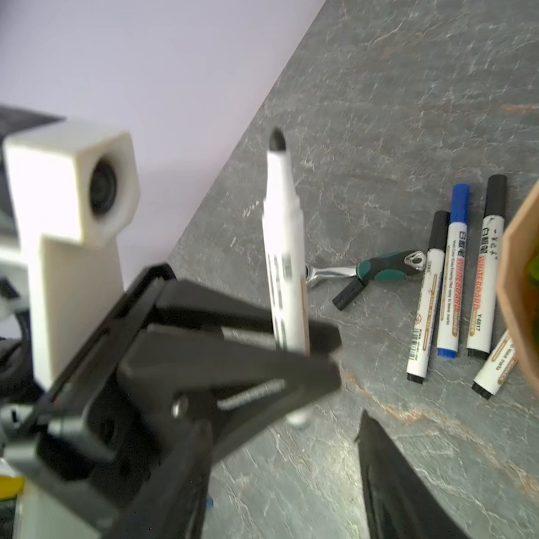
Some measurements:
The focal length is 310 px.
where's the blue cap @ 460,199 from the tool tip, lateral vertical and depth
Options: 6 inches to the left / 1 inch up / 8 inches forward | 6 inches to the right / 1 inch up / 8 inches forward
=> 6 inches to the right / 1 inch up / 8 inches forward
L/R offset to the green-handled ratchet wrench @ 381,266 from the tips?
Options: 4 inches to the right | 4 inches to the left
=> 4 inches to the right
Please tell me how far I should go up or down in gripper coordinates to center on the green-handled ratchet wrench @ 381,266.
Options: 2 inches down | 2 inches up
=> 2 inches down
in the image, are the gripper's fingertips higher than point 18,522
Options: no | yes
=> yes
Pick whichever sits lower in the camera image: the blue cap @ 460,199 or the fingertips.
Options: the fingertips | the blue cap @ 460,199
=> the fingertips
